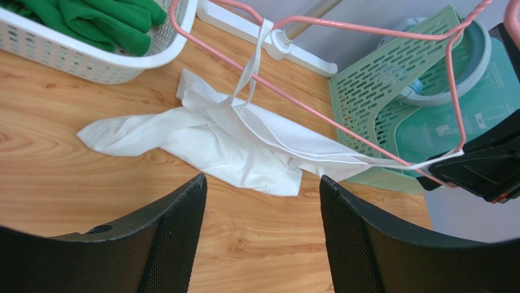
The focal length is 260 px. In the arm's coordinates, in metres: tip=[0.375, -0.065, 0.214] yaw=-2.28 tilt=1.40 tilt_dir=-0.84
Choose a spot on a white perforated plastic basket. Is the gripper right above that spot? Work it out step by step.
White perforated plastic basket: pixel (29, 40)
Where the gripper would land: (151, 232)
Offset right in the image: about -0.152 m
Offset up in the image: about 0.134 m
Image right, in the arm's axes = (cos(yaw), sin(yaw)) = (cos(-2.28), sin(-2.28)) = (-0.651, -0.759)
Image up, in the arm's axes = (-sin(yaw), cos(yaw)) = (0.759, -0.651)
Move = offset right * image right + offset up * image up = -0.152 * (-0.651, -0.759) + 0.134 * (0.759, -0.651) = (0.201, 0.028) m
Target = tip + move = (0.375, -0.065) + (0.201, 0.028) = (0.576, -0.037) m
Distance to move = sqrt(0.201^2 + 0.028^2) = 0.203 m
Lined up (within 0.02 m)? 0.203 >= 0.02, so no
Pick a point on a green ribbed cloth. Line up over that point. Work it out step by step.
Green ribbed cloth: pixel (105, 22)
Where the gripper would land: (151, 232)
Offset right in the image: about -0.108 m
Offset up in the image: about 0.184 m
Image right, in the arm's axes = (cos(yaw), sin(yaw)) = (cos(-2.28), sin(-2.28)) = (-0.651, -0.759)
Image up, in the arm's axes = (-sin(yaw), cos(yaw)) = (0.759, -0.651)
Move = offset right * image right + offset up * image up = -0.108 * (-0.651, -0.759) + 0.184 * (0.759, -0.651) = (0.210, -0.038) m
Target = tip + move = (0.375, -0.065) + (0.210, -0.038) = (0.585, -0.103) m
Distance to move = sqrt(0.210^2 + (-0.038)^2) = 0.213 m
Lined up before moving (within 0.02 m)? 0.213 >= 0.02, so no
